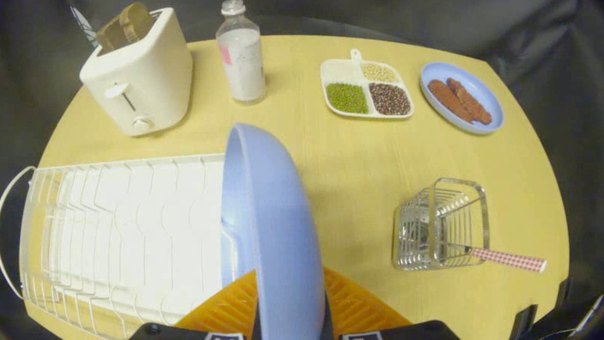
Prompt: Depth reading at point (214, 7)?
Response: 50.7cm

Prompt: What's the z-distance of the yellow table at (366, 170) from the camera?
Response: 34.1cm

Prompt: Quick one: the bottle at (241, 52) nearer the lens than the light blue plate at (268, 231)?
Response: no

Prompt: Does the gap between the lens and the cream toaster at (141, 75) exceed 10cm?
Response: yes

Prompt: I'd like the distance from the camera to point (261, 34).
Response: 61.7cm

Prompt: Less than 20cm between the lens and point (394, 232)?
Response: no

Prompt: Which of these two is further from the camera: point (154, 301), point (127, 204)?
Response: point (127, 204)

